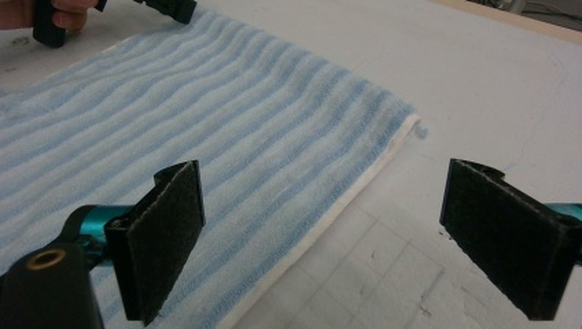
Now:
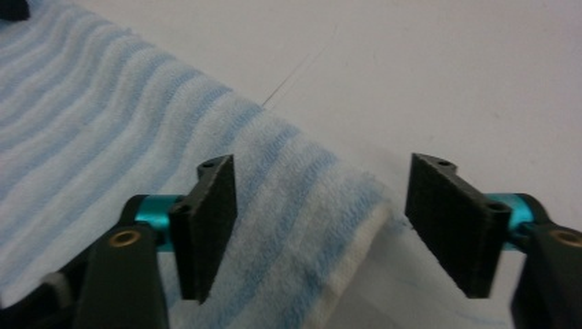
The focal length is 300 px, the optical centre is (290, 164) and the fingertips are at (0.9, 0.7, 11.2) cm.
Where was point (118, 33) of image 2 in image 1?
[258, 30]
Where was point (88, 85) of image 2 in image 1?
[239, 55]
